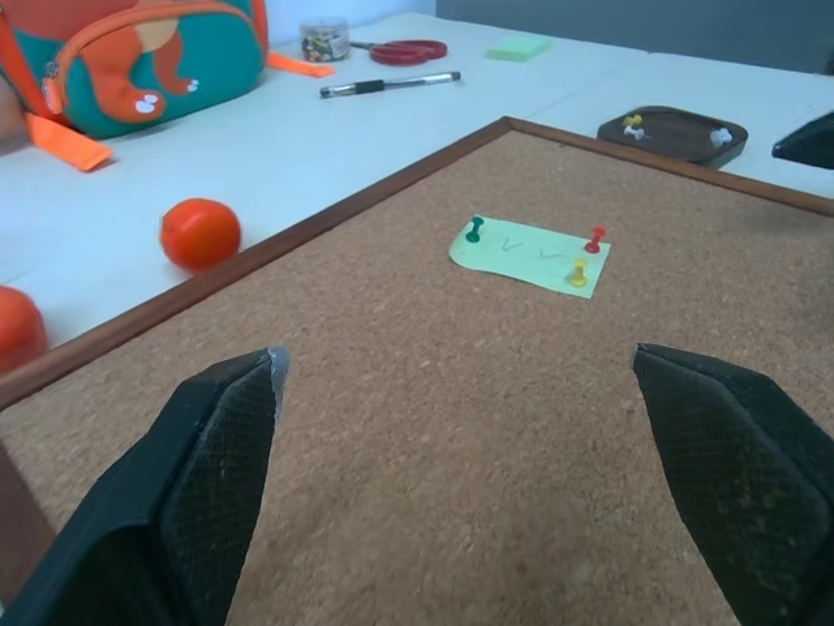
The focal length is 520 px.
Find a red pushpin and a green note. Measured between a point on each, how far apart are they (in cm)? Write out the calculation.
Red pushpin: pixel (592, 247), depth ≈ 26.1 cm
Green note: pixel (534, 254), depth ≈ 26.2 cm
Offset in the image plane ≈ 2.9 cm
Depth offset = 26.2 - 26.1 = 0.1 cm
Total distance = √(offset in the image plane² + depth offset²) = √(2.9² + 0.1²) = 2.9 cm
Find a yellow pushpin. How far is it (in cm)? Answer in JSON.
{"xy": [577, 279], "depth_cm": 24.3}
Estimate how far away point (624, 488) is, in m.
0.162
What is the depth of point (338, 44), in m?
0.608
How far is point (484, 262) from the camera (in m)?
0.259
